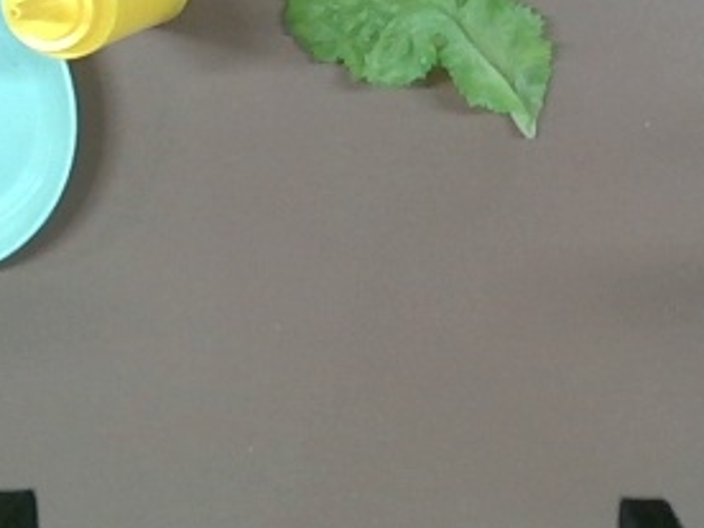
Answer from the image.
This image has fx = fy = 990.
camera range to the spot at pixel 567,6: 52.3 centimetres
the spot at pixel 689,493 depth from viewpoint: 61.2 centimetres
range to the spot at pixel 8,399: 62.4 centimetres
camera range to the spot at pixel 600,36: 52.6 centimetres
